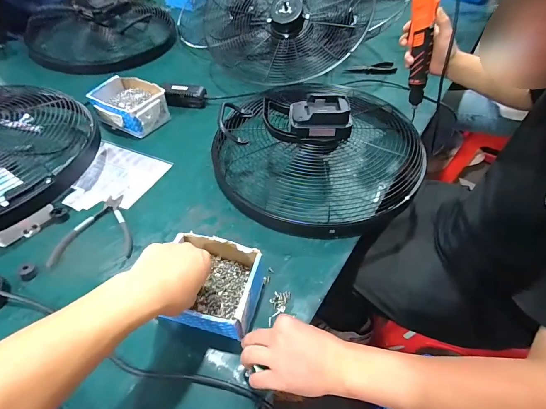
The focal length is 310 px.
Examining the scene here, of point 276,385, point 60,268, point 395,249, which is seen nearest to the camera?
point 276,385

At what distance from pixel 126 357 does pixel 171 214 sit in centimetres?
24.5

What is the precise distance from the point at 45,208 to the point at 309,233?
454mm

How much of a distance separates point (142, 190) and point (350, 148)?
0.45 meters

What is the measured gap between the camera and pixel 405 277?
0.58 meters

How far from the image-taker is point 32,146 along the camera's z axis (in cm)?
67.1

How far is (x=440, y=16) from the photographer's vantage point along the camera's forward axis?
625 millimetres

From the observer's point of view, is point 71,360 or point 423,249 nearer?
point 71,360

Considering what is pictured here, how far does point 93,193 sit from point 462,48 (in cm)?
79.7

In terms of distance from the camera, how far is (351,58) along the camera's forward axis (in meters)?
1.00

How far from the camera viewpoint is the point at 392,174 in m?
0.65

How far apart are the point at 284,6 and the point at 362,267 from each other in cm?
66.4

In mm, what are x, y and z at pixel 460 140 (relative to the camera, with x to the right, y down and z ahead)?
(817, -279, 1365)

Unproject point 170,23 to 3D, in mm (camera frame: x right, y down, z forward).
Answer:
(-331, -581, 1035)

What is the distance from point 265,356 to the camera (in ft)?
1.15

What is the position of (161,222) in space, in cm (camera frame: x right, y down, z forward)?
(-19.8, 3.3, 56.2)

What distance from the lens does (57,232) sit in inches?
21.23

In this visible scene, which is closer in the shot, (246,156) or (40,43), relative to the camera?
(246,156)

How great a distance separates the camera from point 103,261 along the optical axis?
50.7cm

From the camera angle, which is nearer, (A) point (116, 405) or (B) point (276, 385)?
(B) point (276, 385)

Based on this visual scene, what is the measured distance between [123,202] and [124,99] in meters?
0.29

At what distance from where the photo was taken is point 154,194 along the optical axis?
61.5 centimetres

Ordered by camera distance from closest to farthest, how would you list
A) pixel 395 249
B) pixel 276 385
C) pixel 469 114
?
pixel 276 385 → pixel 395 249 → pixel 469 114
